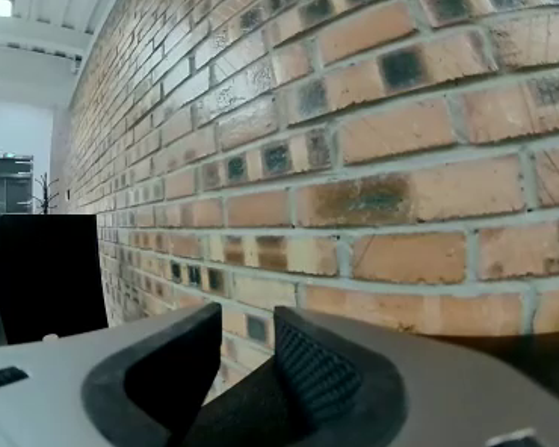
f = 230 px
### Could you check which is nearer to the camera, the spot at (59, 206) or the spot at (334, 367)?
spot at (334, 367)

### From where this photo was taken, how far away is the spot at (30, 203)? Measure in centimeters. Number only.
289.6

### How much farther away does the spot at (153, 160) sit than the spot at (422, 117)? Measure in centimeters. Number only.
28.6

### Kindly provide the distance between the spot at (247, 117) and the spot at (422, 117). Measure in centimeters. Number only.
22.6

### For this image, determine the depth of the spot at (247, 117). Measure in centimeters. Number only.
30.6

